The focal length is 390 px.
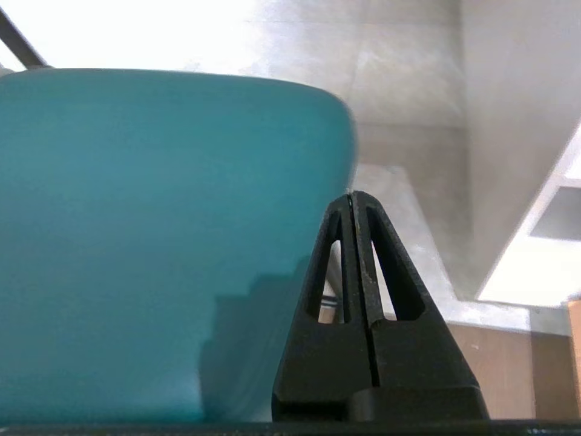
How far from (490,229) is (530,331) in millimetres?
240

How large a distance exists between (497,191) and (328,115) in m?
0.521

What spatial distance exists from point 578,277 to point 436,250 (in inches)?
11.69

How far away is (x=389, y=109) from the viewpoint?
1.249 metres

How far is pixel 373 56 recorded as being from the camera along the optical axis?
1432 mm

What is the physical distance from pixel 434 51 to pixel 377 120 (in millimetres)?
422

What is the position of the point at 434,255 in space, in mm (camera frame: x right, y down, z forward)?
(347, 92, 917)

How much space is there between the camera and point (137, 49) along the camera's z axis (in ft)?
5.555

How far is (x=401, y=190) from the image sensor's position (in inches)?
41.24

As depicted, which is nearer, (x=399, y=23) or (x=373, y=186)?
(x=373, y=186)

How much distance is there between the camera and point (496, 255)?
66.2 centimetres

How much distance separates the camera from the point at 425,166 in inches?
42.77

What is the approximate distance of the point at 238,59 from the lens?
1548 mm

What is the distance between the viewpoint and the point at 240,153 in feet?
1.005

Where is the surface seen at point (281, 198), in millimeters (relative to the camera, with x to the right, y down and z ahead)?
(-6, -14, 282)

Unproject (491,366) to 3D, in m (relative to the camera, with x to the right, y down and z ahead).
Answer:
(0.405, 0.298, 0.753)

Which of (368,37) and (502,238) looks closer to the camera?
(502,238)

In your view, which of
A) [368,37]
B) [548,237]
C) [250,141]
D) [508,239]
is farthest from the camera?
[368,37]

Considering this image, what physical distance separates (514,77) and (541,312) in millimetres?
494

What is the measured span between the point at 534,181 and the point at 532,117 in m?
0.106

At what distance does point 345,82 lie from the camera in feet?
4.480

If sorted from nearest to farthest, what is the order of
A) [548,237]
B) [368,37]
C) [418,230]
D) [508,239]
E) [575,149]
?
[575,149] < [508,239] < [548,237] < [418,230] < [368,37]

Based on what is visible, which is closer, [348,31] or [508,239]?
[508,239]
